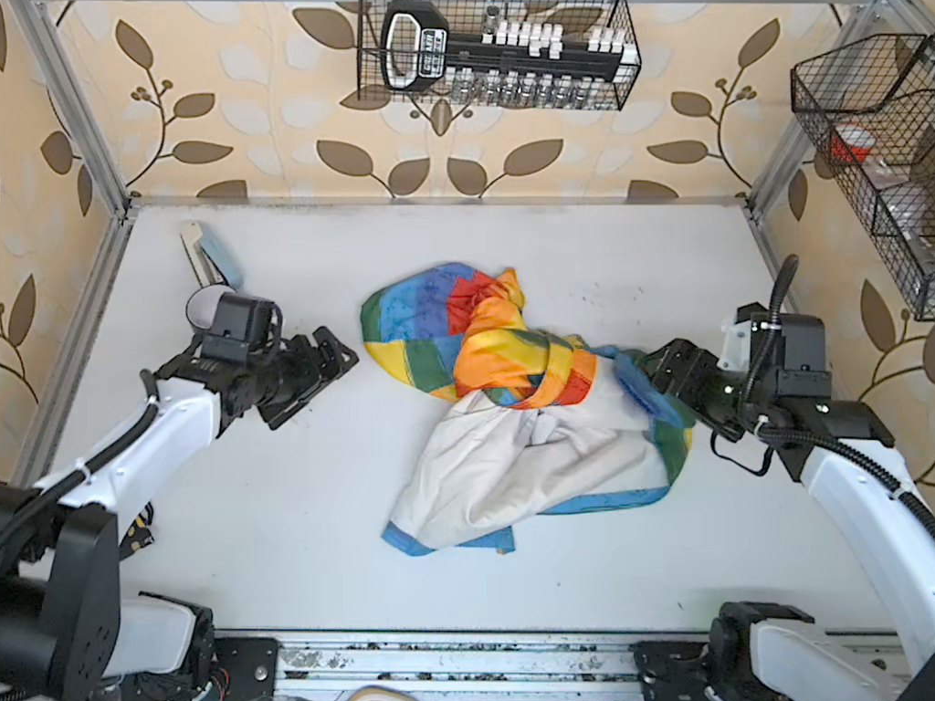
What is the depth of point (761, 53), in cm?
103.5
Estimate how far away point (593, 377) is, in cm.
90.2
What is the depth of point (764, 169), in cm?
120.6
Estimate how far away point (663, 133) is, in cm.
114.2
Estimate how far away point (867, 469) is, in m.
0.519
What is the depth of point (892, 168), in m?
0.849
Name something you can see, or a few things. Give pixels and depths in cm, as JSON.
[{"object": "black socket set rail", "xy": [505, 63], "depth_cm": 85.0}]
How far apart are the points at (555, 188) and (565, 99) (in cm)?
35.8
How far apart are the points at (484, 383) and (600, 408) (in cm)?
16.6
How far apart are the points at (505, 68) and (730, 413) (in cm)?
48.4
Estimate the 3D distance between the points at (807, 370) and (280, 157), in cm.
87.0
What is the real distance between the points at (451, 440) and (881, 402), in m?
0.643
